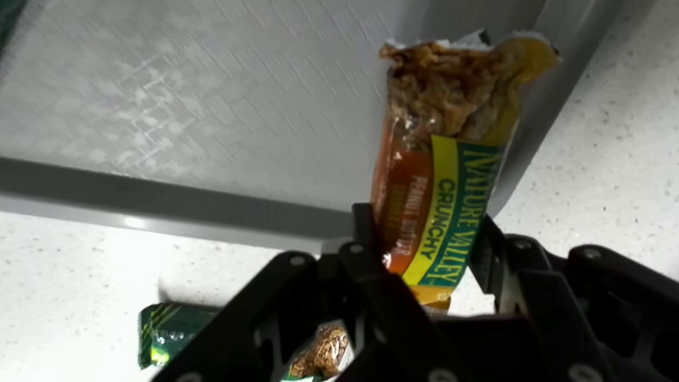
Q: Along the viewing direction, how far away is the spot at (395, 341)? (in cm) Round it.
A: 8 cm
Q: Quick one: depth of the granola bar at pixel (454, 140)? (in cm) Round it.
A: 12 cm
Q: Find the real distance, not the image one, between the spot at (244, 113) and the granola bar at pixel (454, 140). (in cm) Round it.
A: 10 cm
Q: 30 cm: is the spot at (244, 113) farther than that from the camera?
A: No
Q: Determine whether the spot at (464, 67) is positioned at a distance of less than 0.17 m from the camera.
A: Yes
